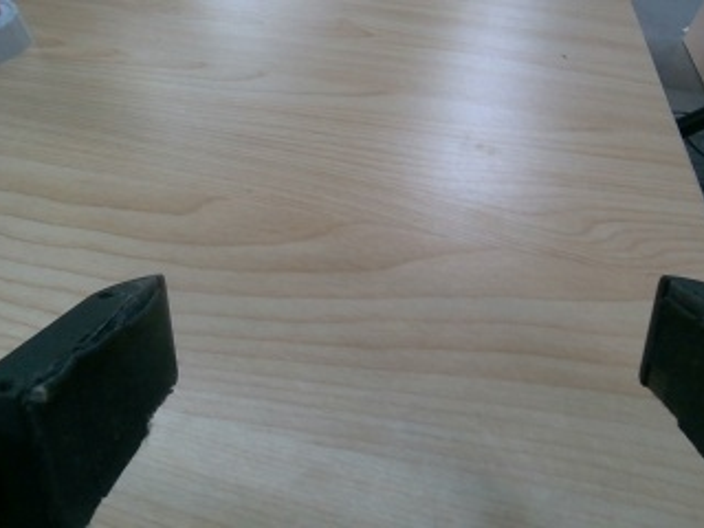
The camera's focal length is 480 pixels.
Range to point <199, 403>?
About 137 millimeters.
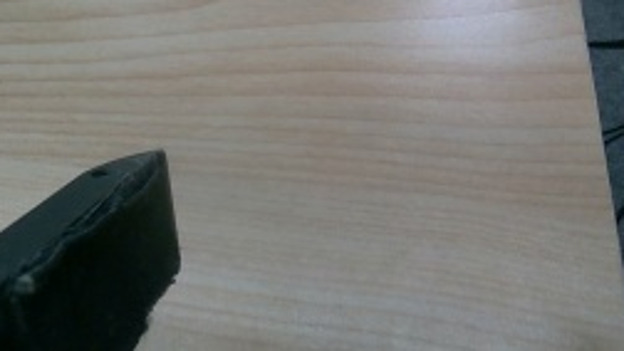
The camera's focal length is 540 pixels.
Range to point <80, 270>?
About 69 millimeters.
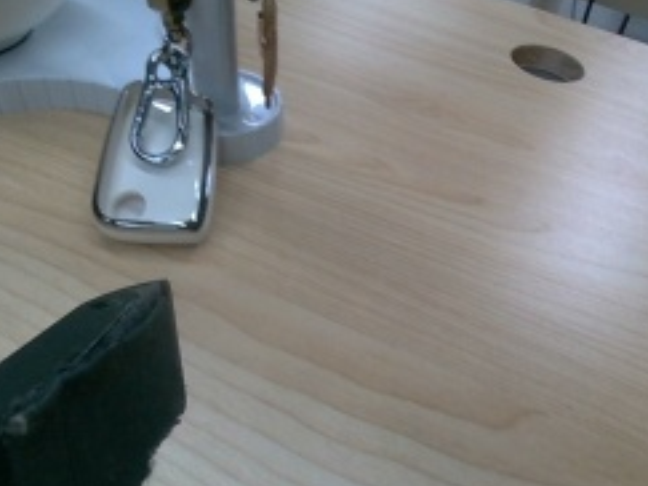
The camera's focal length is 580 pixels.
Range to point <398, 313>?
About 210 millimeters.
